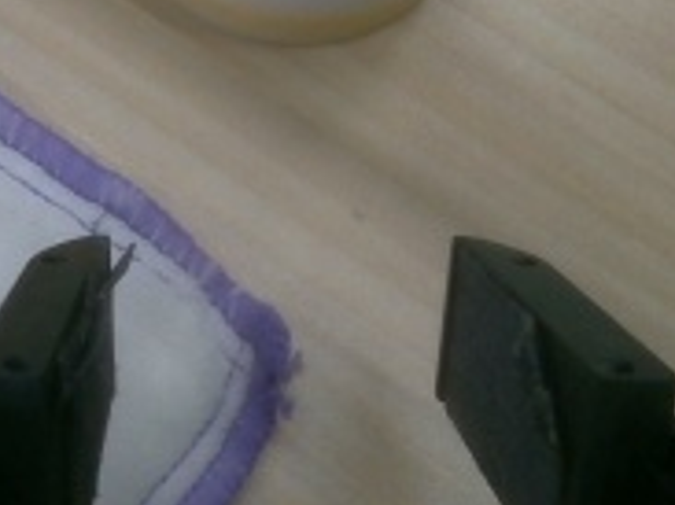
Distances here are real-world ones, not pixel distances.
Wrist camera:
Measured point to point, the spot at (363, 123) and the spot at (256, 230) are 3.0 cm apart.
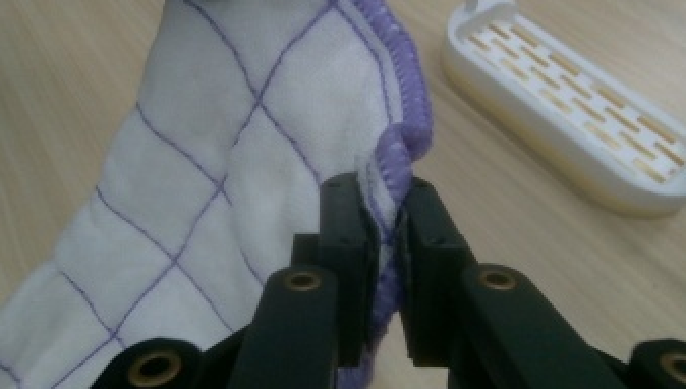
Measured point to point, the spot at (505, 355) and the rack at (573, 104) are 24.1 cm apart.
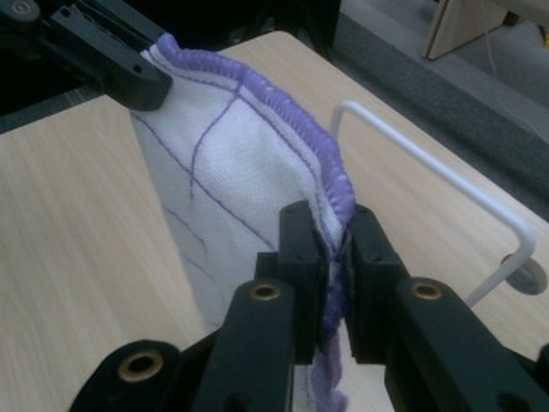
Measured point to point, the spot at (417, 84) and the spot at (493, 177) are 52.2 cm apart.
